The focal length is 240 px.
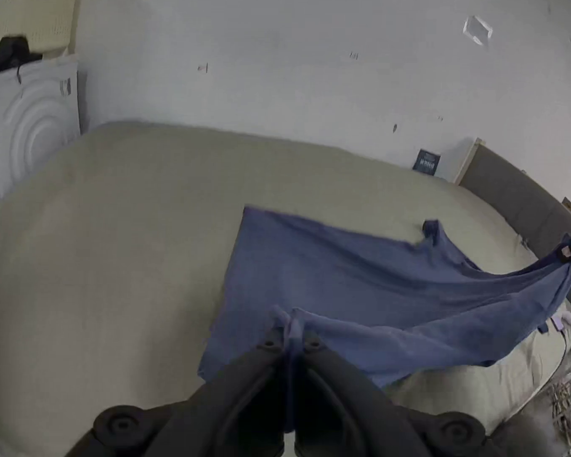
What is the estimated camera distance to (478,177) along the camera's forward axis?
110.1 centimetres

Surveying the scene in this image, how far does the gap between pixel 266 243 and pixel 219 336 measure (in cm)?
20.0

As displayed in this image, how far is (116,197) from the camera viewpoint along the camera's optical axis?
0.443 m

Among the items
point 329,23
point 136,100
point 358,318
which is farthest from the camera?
point 136,100

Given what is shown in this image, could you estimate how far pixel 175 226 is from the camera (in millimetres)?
420

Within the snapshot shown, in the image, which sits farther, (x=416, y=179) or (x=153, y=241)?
(x=416, y=179)

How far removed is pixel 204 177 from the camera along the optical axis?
58.6cm

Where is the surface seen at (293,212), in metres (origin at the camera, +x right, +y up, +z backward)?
(0.018, 0.037, -0.544)

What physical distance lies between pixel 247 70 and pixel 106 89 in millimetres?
707

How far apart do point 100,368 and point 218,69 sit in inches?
43.19

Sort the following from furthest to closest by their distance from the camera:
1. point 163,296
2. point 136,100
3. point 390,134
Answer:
point 390,134 → point 136,100 → point 163,296

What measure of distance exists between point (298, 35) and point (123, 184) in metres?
0.908

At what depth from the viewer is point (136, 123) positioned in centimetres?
89.5

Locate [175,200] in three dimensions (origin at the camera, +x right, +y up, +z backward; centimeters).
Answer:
(-23.9, 6.1, -48.2)

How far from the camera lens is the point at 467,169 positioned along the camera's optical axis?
1193 millimetres

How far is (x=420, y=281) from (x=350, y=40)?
1.037m

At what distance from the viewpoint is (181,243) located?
0.391 meters

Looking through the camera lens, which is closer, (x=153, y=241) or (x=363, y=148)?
(x=153, y=241)

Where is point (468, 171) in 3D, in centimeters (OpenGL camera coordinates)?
(114.7, 36.4, -118.6)

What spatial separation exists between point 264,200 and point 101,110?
106.7 centimetres

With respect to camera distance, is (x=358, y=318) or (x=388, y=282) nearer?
(x=358, y=318)

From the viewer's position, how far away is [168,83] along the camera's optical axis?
87.3 cm

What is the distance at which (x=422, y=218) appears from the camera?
702 millimetres
